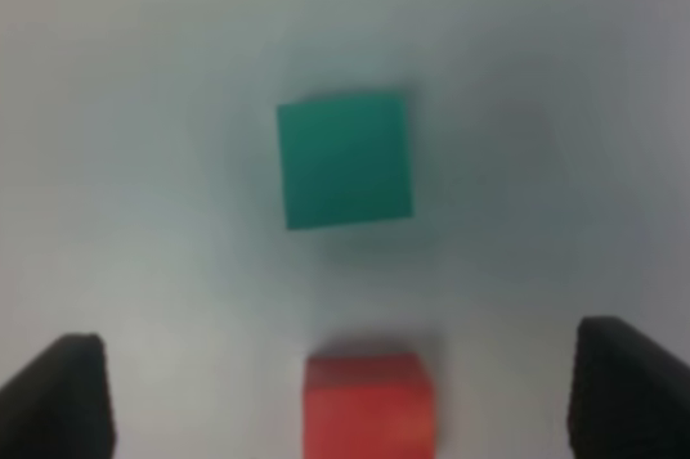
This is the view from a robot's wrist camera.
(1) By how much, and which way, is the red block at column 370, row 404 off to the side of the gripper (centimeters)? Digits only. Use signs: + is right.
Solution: 1.6
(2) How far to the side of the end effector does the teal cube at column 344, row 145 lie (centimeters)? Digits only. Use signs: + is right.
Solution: 0.8
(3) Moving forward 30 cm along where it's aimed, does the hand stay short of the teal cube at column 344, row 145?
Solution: no
